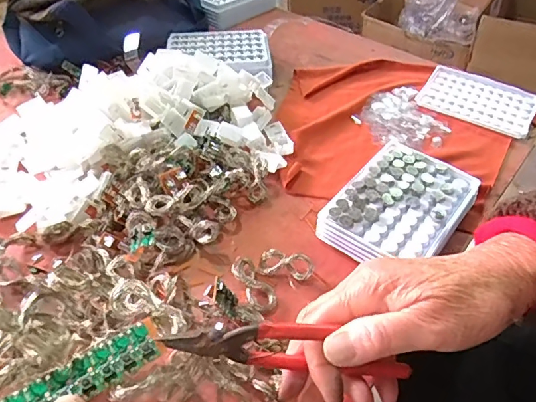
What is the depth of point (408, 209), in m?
0.386
